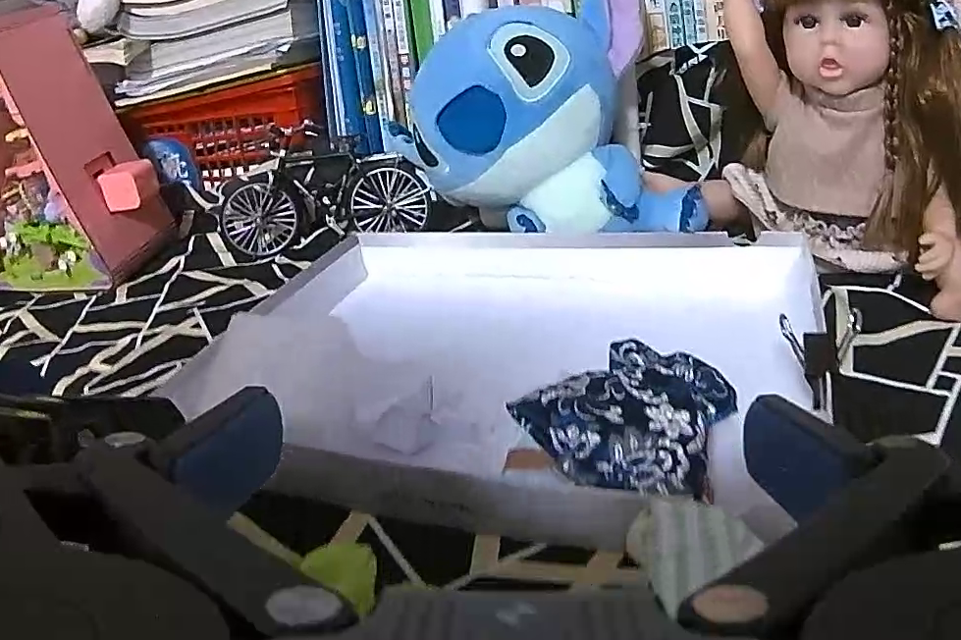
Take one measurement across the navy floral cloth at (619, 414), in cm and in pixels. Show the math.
Actual span ≈ 6.8 cm
Edge pixels: (534, 391), (705, 438)
Span in pixels = √((705 - 534)² + (438 - 391)²) = 177 px
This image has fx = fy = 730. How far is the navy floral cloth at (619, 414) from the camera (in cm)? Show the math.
Depth = focal length × actual span / span in pixels = 730 × 6.8 / 177 = 28.0 cm
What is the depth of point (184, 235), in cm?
64.7
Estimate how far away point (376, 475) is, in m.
0.269
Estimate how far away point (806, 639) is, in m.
0.054
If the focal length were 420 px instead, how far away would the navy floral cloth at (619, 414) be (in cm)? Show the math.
Depth = focal length × actual span / span in pixels = 420 × 6.8 / 177 = 16.1 cm
